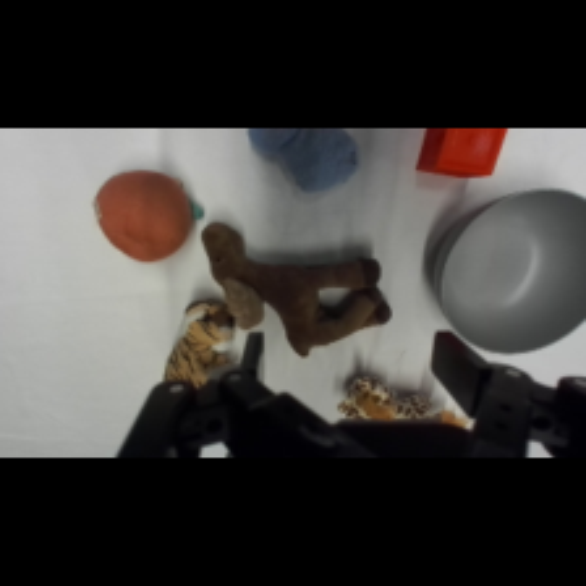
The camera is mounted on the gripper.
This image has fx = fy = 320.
Give a pixel on the deer, and its distance along the optical axis in inches.
304,291, 13 inches
distance camera the spot at pixel 241,236
Roughly is fine.
15 inches
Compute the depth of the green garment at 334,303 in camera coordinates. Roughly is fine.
No green garment visible
Taking 30 inches as the threshold, is the spot at pixel 69,234 beyond it from the camera? Write 1 for yes and 0 for no.
0
Does this frame include the grey bowl? Write 1 for yes and 0 for no.
1
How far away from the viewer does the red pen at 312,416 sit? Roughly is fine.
Not in this picture
